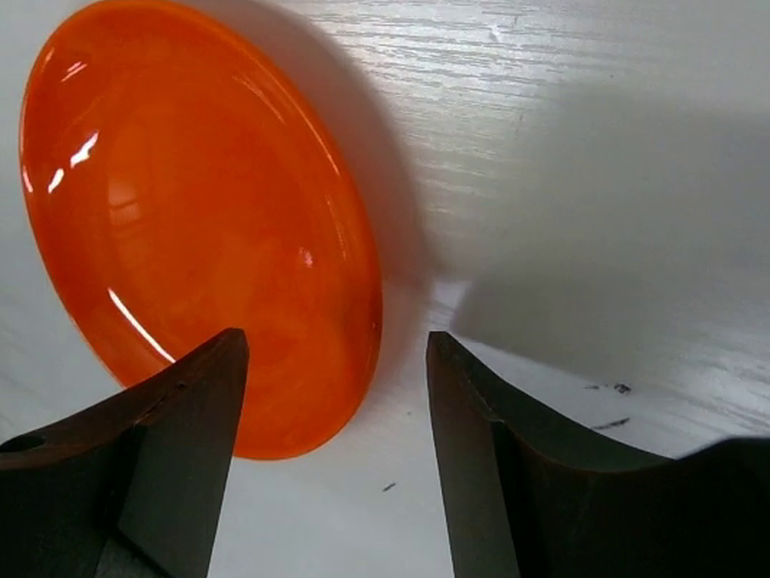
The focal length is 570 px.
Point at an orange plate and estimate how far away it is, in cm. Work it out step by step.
Position in the image: (188, 217)
Edges: (89, 6), (311, 450)
Apparent size = sqrt((311 - 89)^2 + (450 - 6)^2) = 496 px
Physical size ≈ 14.5 cm
Depth = focal length * physical size / apparent size = 570 * 14.5 / 496 = 16.7 cm
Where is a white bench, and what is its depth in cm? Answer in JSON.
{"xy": [631, 103], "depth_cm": 11.2}
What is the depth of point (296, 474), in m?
0.21
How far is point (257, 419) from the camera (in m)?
0.19
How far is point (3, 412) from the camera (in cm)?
34.6
